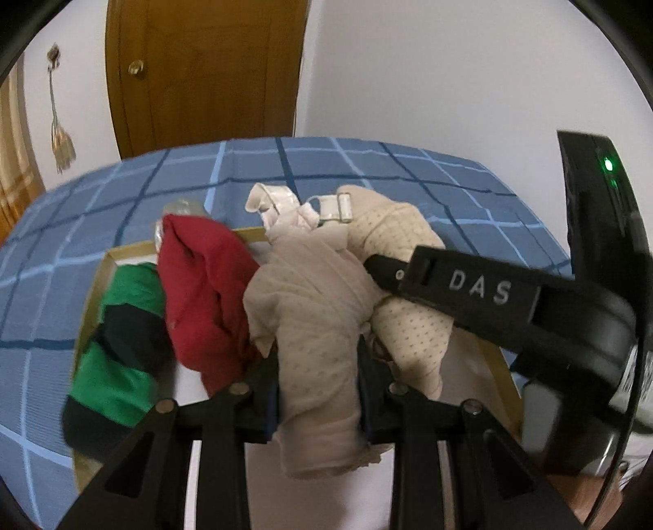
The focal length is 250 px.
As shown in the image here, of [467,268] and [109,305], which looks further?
[109,305]

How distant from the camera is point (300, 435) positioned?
0.258 feet

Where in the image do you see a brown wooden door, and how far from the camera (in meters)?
(203, 77), 0.722 meters

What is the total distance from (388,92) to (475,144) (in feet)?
1.265

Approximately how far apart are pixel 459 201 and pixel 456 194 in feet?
0.092

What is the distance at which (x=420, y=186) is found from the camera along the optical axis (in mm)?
360

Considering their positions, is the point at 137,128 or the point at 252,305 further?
the point at 137,128

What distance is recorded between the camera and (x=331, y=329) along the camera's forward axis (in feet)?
0.318

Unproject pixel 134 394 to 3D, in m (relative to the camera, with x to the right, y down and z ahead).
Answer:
(-0.099, 0.062, 0.095)

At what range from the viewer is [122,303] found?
119 mm

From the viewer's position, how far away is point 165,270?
5.25 inches

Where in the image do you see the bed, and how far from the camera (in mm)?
(367, 171), 363 mm

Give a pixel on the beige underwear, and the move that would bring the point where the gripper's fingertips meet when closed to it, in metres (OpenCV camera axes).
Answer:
[314, 326], offset (-0.002, -0.016, -0.034)

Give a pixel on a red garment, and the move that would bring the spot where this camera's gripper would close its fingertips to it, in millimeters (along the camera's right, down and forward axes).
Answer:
(203, 293), offset (-63, -26, -6)

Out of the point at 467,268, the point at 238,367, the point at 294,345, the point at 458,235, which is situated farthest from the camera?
the point at 458,235

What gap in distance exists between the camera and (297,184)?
1.021 ft

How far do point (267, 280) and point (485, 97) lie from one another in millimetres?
758

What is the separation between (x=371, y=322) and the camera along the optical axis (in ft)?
0.411

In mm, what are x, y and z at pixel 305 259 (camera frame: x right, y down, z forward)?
(-8, -9, 120)

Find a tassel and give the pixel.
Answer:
(61, 138)

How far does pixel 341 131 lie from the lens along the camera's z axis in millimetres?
1006

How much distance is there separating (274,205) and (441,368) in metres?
0.176
